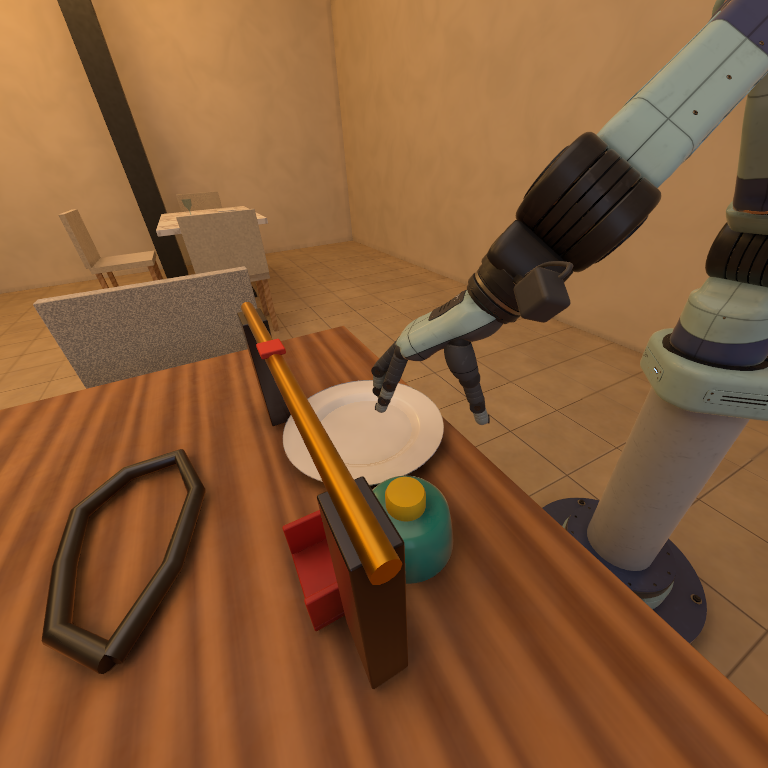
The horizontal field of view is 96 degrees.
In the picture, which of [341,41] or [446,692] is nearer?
[446,692]

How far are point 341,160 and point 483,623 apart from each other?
240.75 inches

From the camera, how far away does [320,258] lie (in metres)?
4.880

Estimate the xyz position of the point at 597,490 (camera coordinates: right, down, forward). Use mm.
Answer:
(845, 421, 1359)

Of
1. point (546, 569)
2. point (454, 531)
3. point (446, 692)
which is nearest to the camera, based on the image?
point (446, 692)

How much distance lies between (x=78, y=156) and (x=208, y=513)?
218.15 inches

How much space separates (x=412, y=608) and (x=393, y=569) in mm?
199

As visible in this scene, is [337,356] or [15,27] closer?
[337,356]

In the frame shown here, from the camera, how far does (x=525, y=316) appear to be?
217 mm

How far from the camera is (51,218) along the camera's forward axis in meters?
4.080

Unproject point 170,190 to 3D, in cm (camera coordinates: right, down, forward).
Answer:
(-277.1, -251.1, 445.7)

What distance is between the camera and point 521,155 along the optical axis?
257.9cm

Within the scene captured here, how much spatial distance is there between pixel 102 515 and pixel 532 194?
0.614 m

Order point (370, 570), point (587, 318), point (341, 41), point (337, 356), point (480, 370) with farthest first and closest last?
point (341, 41) → point (587, 318) → point (480, 370) → point (337, 356) → point (370, 570)

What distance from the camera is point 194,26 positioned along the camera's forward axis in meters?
3.887

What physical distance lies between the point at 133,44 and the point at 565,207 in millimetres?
5763

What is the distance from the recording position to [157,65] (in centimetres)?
389.6

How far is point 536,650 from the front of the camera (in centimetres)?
31.1

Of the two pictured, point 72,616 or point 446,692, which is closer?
point 446,692

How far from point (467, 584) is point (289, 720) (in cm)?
19.5

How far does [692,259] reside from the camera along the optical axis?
185.5 centimetres

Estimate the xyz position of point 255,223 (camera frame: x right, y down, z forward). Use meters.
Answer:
(-0.879, -1.098, 2.350)

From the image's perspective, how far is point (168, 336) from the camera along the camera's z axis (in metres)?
0.950
